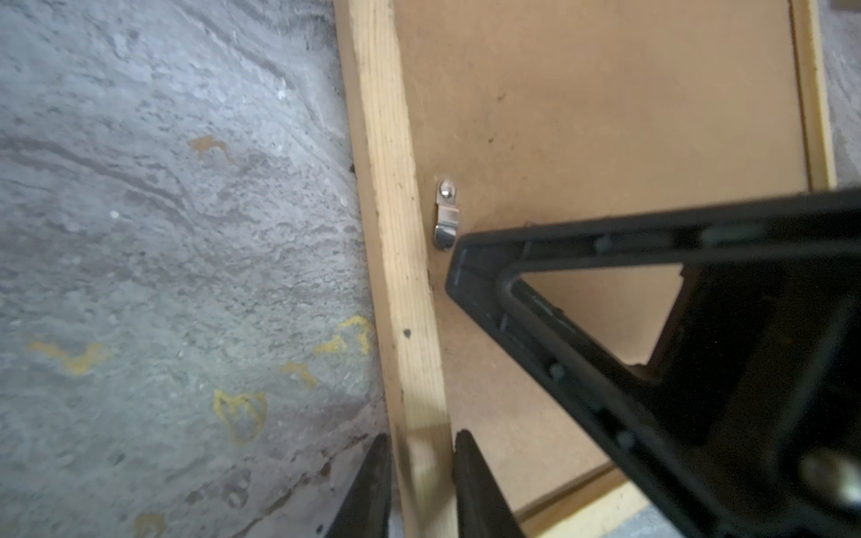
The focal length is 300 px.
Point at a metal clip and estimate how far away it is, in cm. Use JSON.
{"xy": [446, 219], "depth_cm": 10.4}
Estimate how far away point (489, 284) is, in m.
0.07
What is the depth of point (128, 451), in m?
0.08
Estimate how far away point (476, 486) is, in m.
0.07
